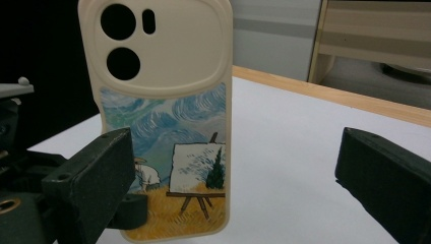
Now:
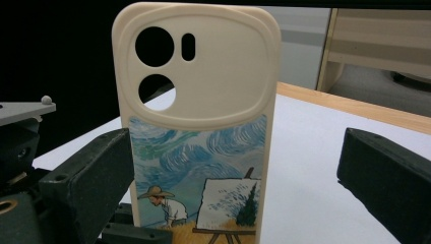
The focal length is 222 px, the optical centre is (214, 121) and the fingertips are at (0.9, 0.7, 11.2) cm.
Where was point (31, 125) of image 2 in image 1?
[9, 106]
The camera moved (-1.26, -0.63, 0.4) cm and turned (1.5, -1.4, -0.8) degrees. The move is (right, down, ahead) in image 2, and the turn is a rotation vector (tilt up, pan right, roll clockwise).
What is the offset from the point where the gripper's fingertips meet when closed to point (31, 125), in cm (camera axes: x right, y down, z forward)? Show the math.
Match in image 1: (9, 106)
Lens distortion: small, but the point shifts too little to triangulate reliably
Depth by eye ≈ 12.9 cm
Right of the camera ≈ -10.8 cm
Down from the camera ≈ 0.2 cm
From the fingertips = (right, down, depth) - fingertips = (-10.8, 0.2, 12.9) - (0.9, 0.7, 11.2) = (-11.7, -0.5, 1.7) cm
Between the fingers? no
